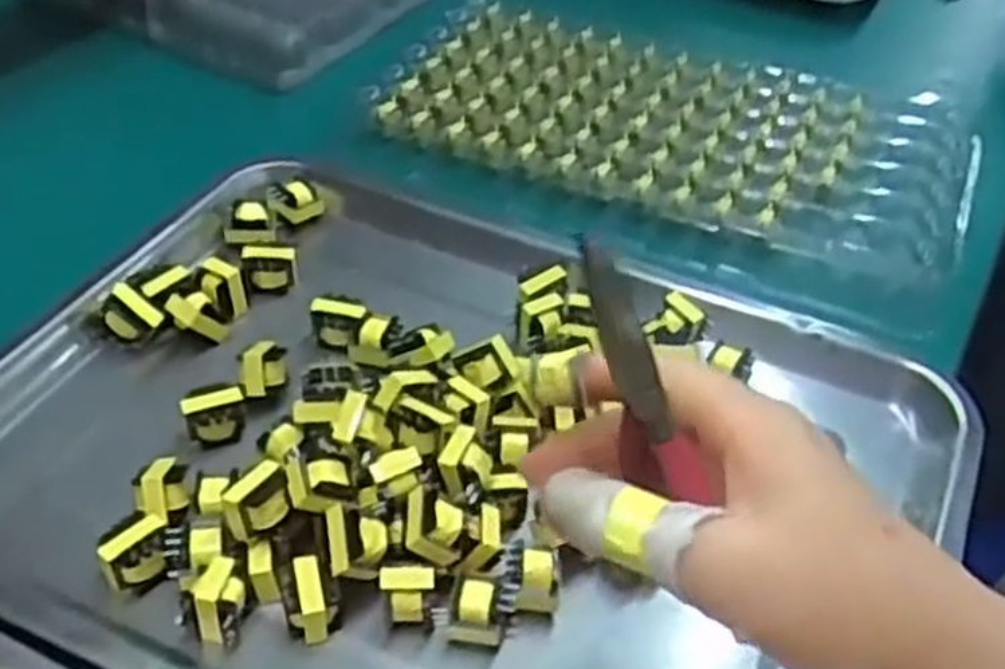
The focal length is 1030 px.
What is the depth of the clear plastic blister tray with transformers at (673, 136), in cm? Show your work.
Endpoints: (370, 91), (969, 222)
True span ~ 37.3 cm
Span in the image = sqrt((969 - 370)**2 + (222 - 91)**2) = 613 px
Distance from the camera = focal length * true span / span in the image = 1030 * 37.3 / 613 = 62.7 cm
